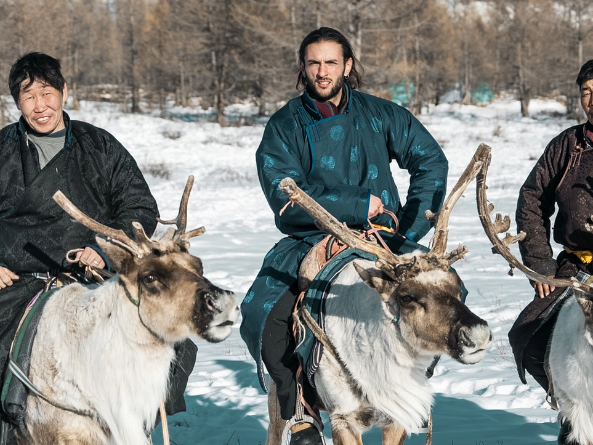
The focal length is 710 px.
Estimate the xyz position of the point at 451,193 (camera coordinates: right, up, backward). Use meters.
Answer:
(0.86, 0.16, -3.93)

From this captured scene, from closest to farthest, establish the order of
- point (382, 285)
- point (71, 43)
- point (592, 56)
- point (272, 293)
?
point (382, 285) < point (272, 293) < point (592, 56) < point (71, 43)

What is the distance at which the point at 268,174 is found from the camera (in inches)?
165

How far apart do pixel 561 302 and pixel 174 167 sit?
18.7 m

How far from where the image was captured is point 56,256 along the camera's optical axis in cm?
404

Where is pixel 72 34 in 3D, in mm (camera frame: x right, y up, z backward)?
(-15536, 13060, -50228)

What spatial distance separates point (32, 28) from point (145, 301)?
96.3ft

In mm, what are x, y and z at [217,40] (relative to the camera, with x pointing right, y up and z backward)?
(-4291, 9855, -38829)

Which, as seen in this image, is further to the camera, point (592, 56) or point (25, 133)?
point (592, 56)

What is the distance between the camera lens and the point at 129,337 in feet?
11.0

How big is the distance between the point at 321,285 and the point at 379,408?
2.48 feet

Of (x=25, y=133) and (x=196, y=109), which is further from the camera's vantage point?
(x=196, y=109)

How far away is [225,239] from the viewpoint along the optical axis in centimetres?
1361

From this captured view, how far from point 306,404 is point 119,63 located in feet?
170

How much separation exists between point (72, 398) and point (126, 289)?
644 millimetres

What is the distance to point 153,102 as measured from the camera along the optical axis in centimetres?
4943

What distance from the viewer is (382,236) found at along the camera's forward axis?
4.26 metres

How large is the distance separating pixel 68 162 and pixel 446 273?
217 centimetres

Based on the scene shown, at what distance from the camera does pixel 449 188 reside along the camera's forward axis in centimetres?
1840

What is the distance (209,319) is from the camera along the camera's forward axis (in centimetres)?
314

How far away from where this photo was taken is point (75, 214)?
3.41m

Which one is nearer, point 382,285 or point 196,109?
point 382,285

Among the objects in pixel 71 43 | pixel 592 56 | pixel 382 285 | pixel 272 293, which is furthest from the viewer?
pixel 71 43
